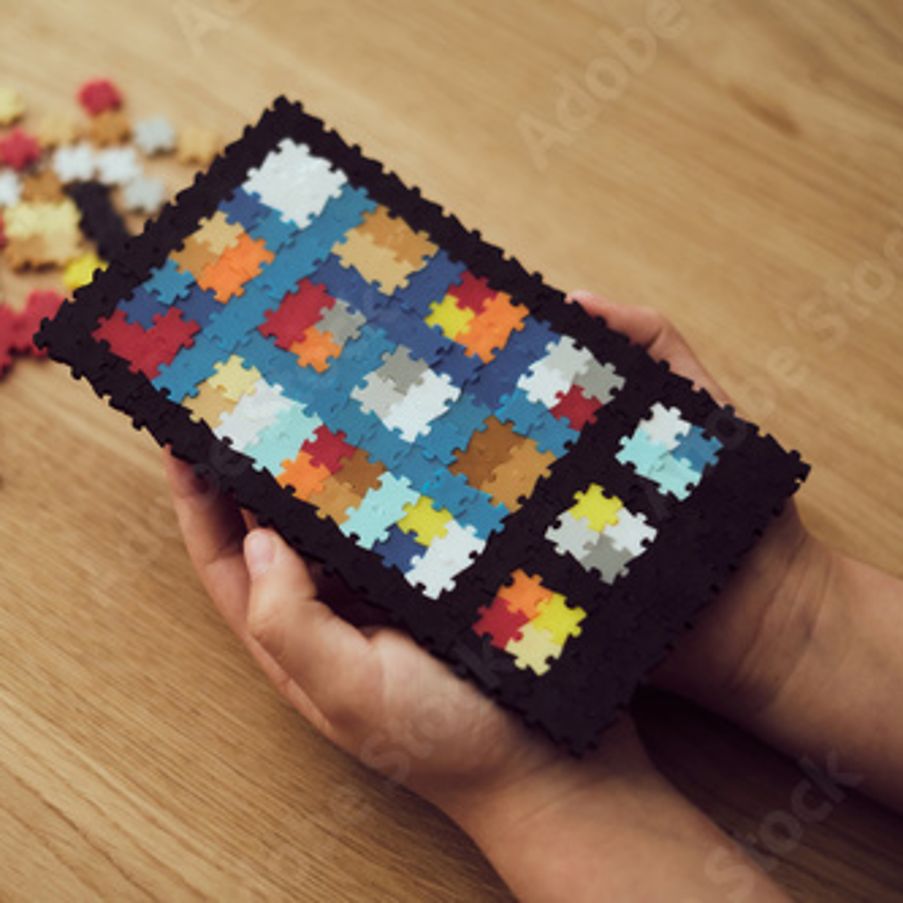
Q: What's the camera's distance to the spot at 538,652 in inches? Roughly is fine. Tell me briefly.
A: Close to 13 inches.
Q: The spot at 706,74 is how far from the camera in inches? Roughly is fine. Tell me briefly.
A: About 18 inches from the camera.
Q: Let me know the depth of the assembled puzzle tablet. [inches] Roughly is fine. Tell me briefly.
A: Approximately 14 inches.
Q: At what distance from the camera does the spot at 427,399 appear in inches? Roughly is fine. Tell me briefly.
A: Somewhere near 14 inches.
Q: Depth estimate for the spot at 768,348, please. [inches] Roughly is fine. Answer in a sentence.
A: The spot at 768,348 sits about 17 inches away.
